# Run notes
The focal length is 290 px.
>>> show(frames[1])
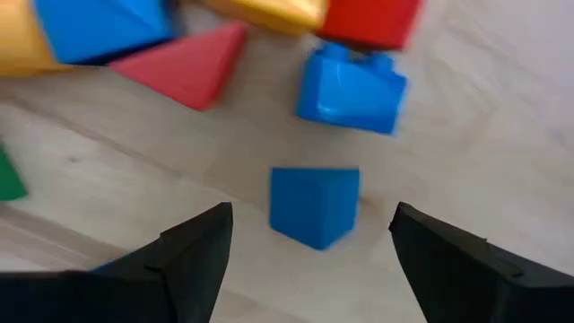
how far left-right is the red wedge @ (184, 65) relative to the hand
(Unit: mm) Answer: About 44 mm left.
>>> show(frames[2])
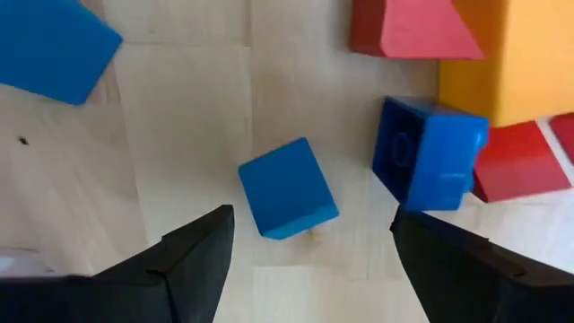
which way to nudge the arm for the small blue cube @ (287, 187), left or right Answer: The small blue cube @ (287, 187)? left.
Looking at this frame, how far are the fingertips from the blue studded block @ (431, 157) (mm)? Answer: 44 mm, roughly.
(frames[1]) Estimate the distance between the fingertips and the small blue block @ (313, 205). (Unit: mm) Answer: 18 mm.
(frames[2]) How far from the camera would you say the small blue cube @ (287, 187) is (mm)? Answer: That's 111 mm.
